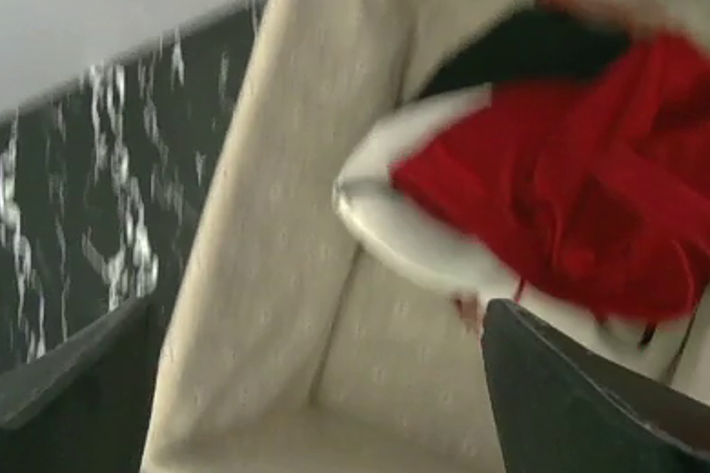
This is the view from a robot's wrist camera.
The lateral correction needed for the white bra cup @ x=432, y=255 is to the right.
The forward offset of the white bra cup @ x=432, y=255 from the gripper's fingertips along the gripper's pointing direction is 16 centimeters.
